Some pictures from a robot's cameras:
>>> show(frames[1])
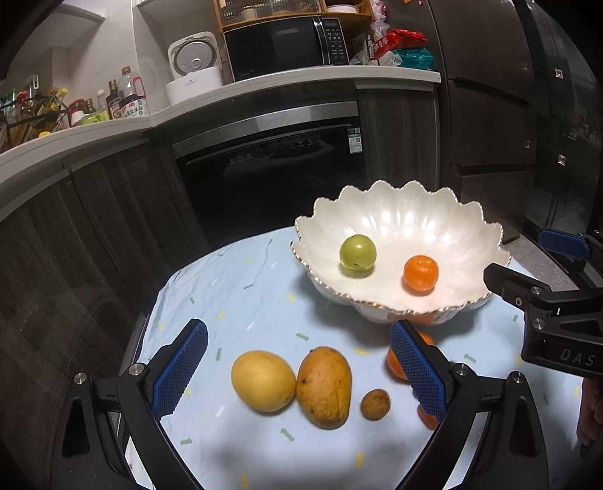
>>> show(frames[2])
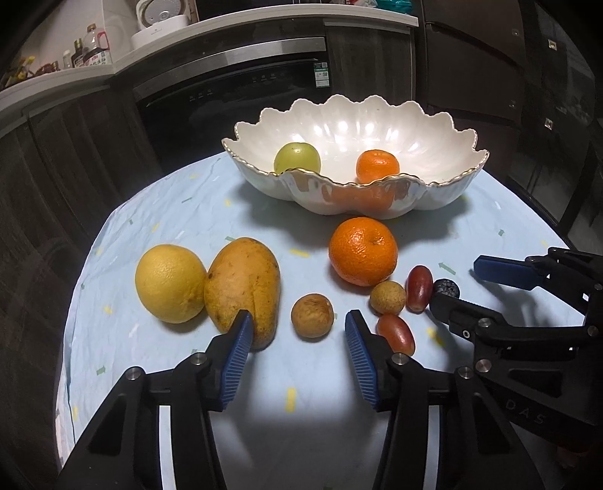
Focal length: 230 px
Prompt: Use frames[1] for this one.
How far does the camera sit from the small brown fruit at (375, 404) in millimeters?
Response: Looks like 150 millimeters.

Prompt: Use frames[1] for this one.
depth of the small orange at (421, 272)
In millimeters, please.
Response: Maybe 234 millimeters.

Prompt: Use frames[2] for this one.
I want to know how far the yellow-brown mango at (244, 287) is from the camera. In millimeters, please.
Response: 131 millimeters.

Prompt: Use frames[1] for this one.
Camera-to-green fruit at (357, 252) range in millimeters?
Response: That's 276 millimeters.

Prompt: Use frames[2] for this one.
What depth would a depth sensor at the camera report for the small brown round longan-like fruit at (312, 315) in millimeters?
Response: I'd estimate 125 millimeters.

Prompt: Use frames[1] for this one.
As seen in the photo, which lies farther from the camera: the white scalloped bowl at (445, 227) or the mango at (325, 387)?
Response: The white scalloped bowl sits farther back.

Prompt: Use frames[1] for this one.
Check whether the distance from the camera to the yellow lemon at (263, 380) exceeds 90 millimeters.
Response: yes

